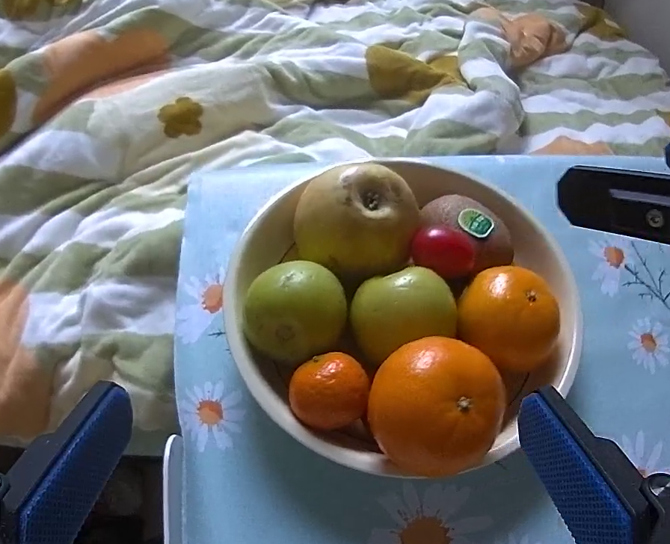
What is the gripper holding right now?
Nothing
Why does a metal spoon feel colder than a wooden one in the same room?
Metal conducts heat away from your hand faster than wood does.
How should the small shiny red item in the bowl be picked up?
Grip it lightly from the sides so that it doesn't get squashed or bruised.
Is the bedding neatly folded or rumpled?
Rumpled
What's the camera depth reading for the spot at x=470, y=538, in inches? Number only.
7.9
